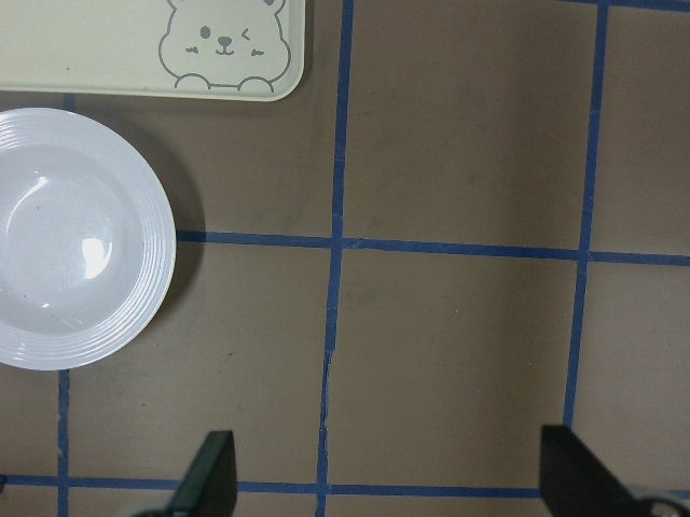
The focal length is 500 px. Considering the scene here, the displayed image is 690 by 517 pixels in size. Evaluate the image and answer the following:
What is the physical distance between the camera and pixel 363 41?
45.2 centimetres

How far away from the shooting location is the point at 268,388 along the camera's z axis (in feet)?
1.55

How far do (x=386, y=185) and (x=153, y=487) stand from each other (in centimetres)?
36.3

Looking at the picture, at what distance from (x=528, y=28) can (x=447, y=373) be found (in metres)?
0.33

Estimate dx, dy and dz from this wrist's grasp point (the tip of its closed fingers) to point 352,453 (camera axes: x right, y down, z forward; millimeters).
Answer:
(-10, 133, 322)

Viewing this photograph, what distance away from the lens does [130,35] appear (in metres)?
0.44

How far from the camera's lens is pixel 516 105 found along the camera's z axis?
0.46 meters

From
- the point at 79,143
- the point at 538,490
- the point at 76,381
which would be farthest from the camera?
the point at 538,490

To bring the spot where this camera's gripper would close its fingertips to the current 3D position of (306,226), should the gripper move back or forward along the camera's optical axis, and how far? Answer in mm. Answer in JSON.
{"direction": "forward", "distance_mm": 303}

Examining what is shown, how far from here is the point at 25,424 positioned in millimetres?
464

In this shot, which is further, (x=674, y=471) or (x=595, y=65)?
(x=674, y=471)

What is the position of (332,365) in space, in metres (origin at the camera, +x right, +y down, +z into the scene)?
(-0.018, 0.105, 0.474)

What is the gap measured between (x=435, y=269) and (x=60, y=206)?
0.34 m

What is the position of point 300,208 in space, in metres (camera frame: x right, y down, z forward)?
(-0.047, -0.043, 0.461)

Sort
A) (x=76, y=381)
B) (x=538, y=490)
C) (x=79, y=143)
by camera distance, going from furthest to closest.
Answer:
1. (x=538, y=490)
2. (x=76, y=381)
3. (x=79, y=143)

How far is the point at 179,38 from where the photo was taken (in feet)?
1.45

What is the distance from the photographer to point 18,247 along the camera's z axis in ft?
1.46

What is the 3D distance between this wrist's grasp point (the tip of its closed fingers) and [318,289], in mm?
312

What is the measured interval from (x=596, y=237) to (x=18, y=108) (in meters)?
0.55

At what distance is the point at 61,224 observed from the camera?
0.45 meters

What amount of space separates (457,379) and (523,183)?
7.79 inches

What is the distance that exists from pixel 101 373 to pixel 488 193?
1.310 feet

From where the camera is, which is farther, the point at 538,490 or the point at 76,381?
the point at 538,490

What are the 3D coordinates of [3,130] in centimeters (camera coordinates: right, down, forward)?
(-29.4, -10.5, 41.8)

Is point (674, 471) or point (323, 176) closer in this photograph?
point (323, 176)

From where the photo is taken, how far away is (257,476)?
18.86 inches

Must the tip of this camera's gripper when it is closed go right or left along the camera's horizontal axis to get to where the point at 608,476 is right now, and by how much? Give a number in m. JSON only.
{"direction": "right", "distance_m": 0.050}
